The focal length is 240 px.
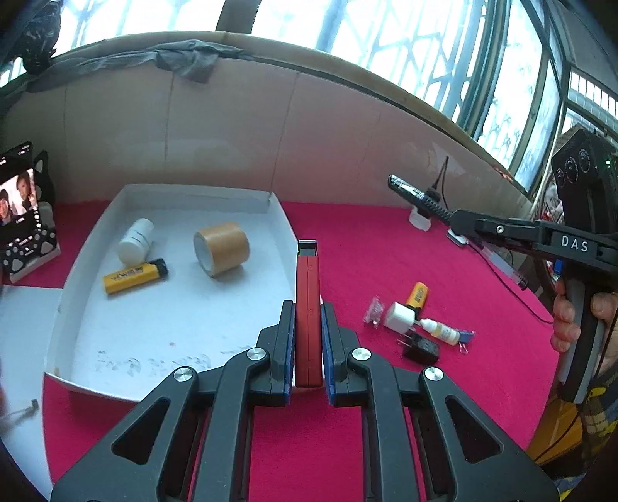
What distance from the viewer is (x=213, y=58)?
0.778ft

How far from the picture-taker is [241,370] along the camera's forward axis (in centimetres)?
6.9

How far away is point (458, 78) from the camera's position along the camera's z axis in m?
0.616

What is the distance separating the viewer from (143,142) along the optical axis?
0.909ft

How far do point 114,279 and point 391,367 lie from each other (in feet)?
0.840

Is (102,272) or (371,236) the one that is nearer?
(102,272)

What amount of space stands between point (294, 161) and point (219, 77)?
0.206 m

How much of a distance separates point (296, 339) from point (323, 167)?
1.329ft

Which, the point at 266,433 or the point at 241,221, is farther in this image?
the point at 241,221

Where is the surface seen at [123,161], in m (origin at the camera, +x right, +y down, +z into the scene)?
(-0.290, -0.146, 0.277)

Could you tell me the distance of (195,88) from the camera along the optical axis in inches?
10.36

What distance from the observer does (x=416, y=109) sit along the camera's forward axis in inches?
19.08

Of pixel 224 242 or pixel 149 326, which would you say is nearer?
pixel 149 326

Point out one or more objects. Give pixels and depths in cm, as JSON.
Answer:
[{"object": "flat red bar", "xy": [308, 278], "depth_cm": 12.2}, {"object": "black plug", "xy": [421, 350], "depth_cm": 22.5}, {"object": "dropper bottle", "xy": [440, 330], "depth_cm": 26.0}, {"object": "tape roll", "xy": [222, 247], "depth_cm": 24.2}, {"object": "yellow lighter", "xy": [133, 276], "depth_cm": 20.2}, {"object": "white plug", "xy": [400, 319], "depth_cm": 25.2}]

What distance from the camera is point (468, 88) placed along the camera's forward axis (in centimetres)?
60.5

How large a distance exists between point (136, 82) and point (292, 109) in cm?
26.4

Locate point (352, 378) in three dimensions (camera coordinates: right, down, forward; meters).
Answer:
(0.016, 0.043, 0.071)

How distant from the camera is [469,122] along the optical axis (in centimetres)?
66.5
